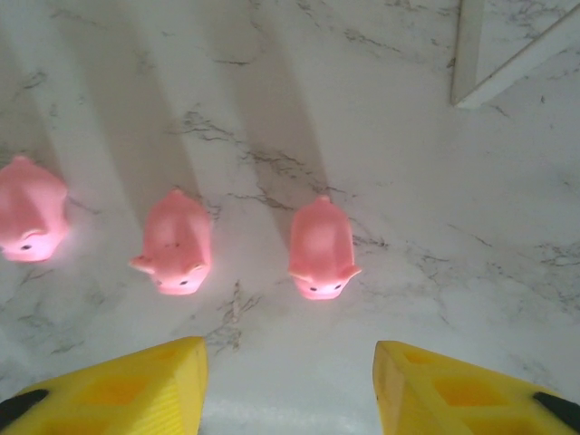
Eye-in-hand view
Question: To slide the pink toy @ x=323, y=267 toward the pink pig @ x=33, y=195, which way do I push it, right or left, from the camera's view?
(A) right
(B) left
Answer: (B) left

Question: Which object has less sideways clearance from the picture's left border, the pink toy or the pink pig?
(A) the pink pig
(B) the pink toy
Answer: (A) the pink pig

Question: If the photo were flipped upside down, which of the pink pig or the pink toy would end up nearer the bottom edge?
(A) the pink toy
(B) the pink pig
Answer: (B) the pink pig

Question: Which is nearer to bumping into the bottom border of the picture: the pink pig or the pink toy?
(A) the pink pig
(B) the pink toy
Answer: (B) the pink toy

